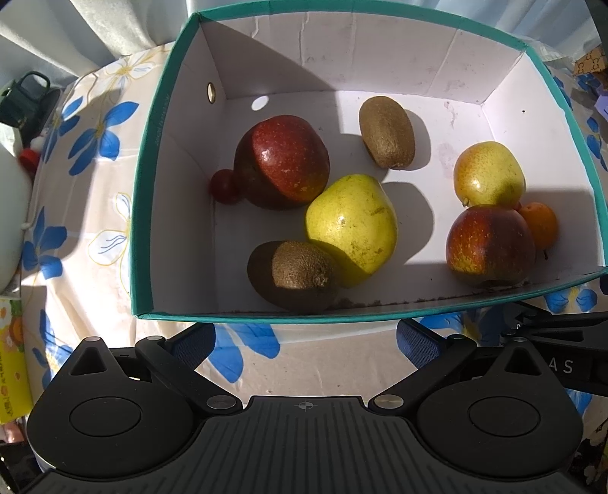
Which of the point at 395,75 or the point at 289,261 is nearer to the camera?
the point at 289,261

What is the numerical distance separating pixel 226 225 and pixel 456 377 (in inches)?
7.45

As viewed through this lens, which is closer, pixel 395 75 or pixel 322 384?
pixel 322 384

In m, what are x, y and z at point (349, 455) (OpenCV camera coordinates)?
(0.008, 0.037, 0.041)

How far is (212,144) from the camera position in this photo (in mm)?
213

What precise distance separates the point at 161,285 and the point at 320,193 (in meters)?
0.111

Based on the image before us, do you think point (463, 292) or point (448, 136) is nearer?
point (463, 292)

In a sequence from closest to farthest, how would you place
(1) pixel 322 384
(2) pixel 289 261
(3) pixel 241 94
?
(2) pixel 289 261 < (1) pixel 322 384 < (3) pixel 241 94

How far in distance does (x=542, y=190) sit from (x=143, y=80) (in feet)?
1.434

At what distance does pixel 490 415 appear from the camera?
4.6 centimetres

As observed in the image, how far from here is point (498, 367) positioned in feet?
0.205

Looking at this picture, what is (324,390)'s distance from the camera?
0.635 feet

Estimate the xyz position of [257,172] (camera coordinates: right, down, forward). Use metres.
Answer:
(-0.028, -0.047, 0.166)

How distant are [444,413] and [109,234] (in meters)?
0.275

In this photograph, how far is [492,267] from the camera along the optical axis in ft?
0.493

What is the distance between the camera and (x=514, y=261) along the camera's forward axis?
14.4 cm

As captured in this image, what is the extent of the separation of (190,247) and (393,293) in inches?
5.77

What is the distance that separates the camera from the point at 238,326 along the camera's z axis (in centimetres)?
20.3

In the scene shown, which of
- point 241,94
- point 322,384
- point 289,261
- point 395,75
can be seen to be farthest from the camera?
point 241,94

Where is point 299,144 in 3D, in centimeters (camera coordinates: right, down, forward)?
(-0.3, -6.2, 15.9)

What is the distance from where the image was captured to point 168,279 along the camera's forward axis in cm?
13.1

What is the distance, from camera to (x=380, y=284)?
0.208 m

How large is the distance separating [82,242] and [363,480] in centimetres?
29.6
